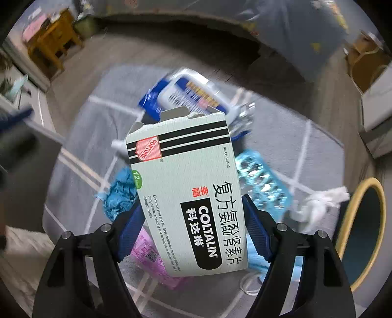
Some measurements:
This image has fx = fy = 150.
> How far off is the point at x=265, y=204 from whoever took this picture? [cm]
Roughly 16.4 cm.
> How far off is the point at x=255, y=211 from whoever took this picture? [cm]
Roughly 9.2 cm.
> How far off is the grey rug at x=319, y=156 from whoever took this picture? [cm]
Roughly 18.0 cm.
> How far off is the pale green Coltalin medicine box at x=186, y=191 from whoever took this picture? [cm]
Roughly 9.5 cm.
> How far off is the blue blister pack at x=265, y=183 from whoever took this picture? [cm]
Roughly 17.2 cm.
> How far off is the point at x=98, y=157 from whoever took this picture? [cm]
Roughly 20.4 cm.
